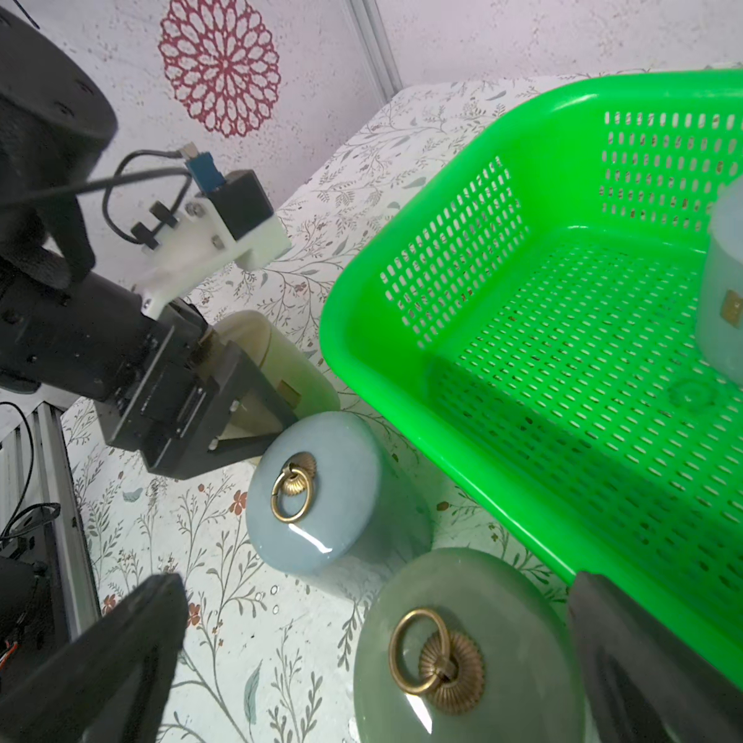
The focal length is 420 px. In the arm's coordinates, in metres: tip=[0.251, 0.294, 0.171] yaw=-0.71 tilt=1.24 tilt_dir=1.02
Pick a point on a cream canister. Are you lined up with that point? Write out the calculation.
Cream canister: pixel (267, 350)
Spot straight below the gripper: (455, 652)
Gap right in the image ≈ -0.087 m
Gap up in the image ≈ 0.143 m
Image right, in the arm's axes = (cos(yaw), sin(yaw)) = (cos(-0.71), sin(-0.71)) = (0.758, -0.652)
Image up, in the arm's axes = (-sin(yaw), cos(yaw)) = (0.652, 0.758)
Move = gap right * image right + gap up * image up = -0.087 * (0.758, -0.652) + 0.143 * (0.652, 0.758) = (0.027, 0.165) m
Target = tip + move = (0.251, 0.294) + (0.027, 0.165) = (0.278, 0.459) m
Distance to move = sqrt(0.027^2 + 0.165^2) = 0.167 m
Lined up (within 0.02 m)? 0.167 >= 0.02, so no
